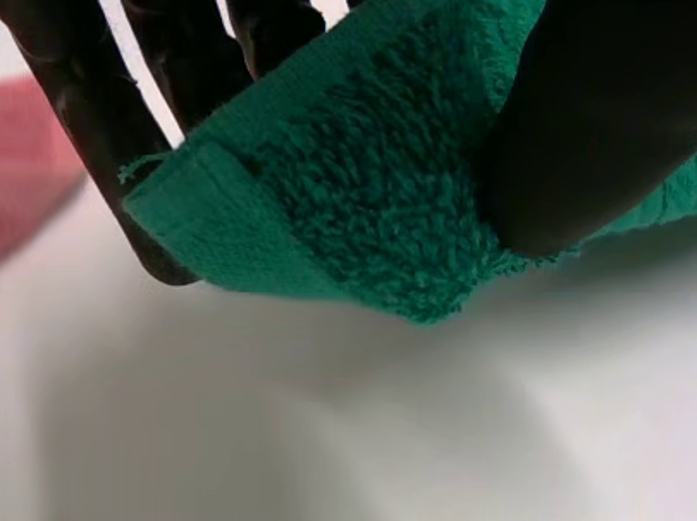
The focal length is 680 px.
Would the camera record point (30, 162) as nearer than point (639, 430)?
No

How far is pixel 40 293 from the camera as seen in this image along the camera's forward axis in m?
0.23

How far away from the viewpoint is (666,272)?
0.643 ft

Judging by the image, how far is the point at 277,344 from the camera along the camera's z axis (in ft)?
0.67

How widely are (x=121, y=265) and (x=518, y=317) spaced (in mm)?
135

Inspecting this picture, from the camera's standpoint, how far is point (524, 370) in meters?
0.18

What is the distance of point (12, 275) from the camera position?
240mm

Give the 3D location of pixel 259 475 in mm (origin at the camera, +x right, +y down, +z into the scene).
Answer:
(-24, 57, 180)

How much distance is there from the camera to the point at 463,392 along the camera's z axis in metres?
0.18

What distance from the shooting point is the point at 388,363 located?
0.635 feet

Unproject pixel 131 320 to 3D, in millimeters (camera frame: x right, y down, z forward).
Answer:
(-70, 19, 219)

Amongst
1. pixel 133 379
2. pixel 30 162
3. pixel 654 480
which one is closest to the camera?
pixel 654 480

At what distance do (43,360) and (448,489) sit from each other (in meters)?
0.13

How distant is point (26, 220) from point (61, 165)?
2.6 centimetres

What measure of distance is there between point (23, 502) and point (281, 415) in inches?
2.94

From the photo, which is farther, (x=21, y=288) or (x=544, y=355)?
(x=21, y=288)

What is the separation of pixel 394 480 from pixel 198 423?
0.06 metres

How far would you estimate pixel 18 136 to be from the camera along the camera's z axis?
0.899 ft

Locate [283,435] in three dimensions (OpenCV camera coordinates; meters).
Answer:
(-0.018, 0.048, 0.185)

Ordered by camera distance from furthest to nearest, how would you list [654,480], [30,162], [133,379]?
[30,162]
[133,379]
[654,480]

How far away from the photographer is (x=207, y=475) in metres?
0.18

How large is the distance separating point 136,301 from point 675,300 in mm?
166
